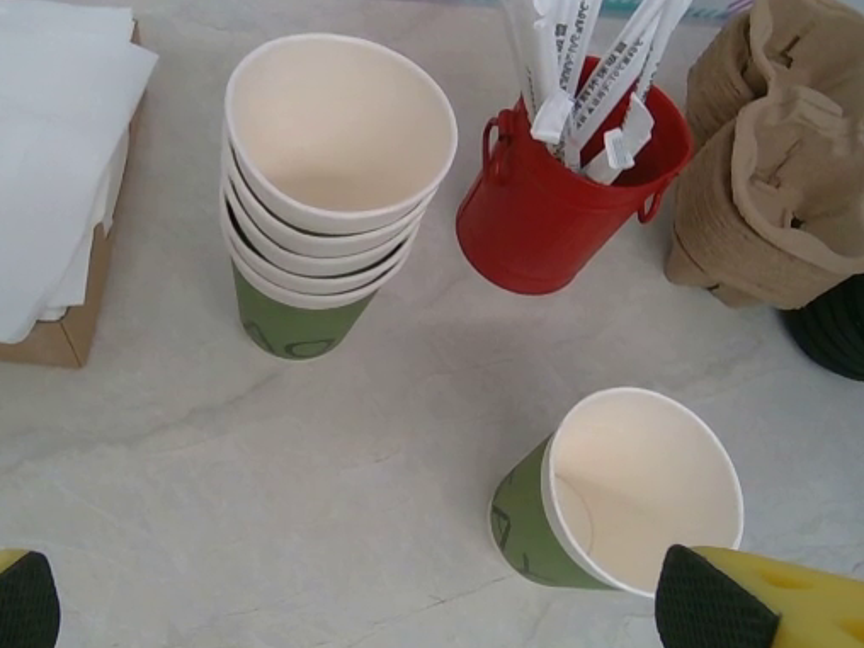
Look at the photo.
Would lifting the red cup located at [567, 203] straight up in the picture leave it on the left side of the image?
no
If this photo were mirrored left to right, would the olive-green paper cup located at [613, 497] end up on the right half?
no
